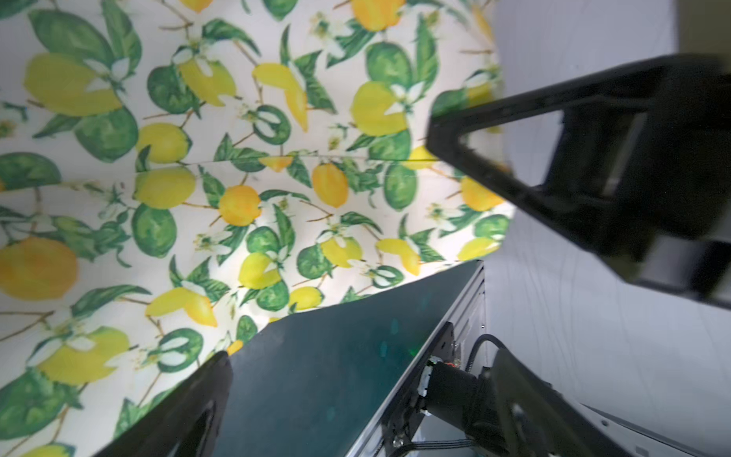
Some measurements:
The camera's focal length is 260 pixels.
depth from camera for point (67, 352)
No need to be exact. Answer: 11 centimeters.
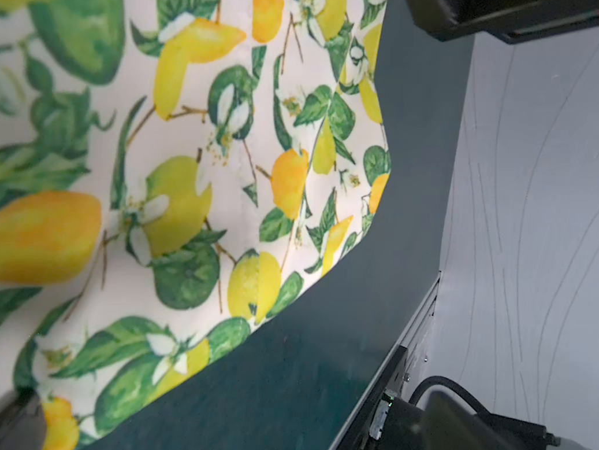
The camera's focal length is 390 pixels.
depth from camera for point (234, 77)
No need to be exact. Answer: 11 centimeters.
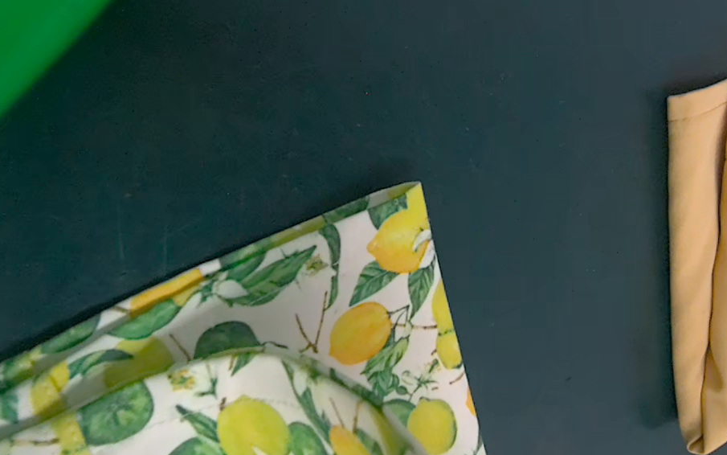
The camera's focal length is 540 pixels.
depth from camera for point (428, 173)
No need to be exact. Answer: 20 centimeters.
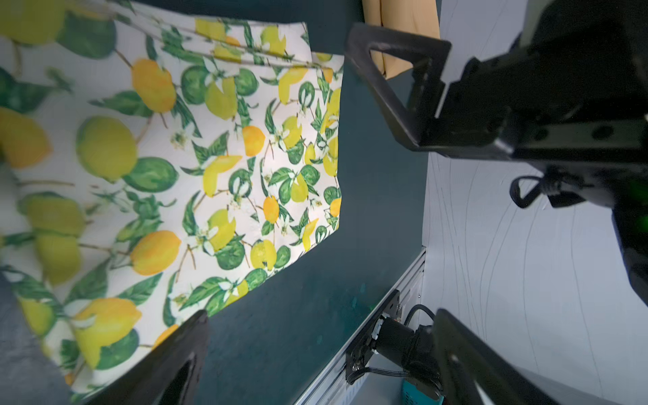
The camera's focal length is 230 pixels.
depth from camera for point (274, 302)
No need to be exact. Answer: 23 centimeters.
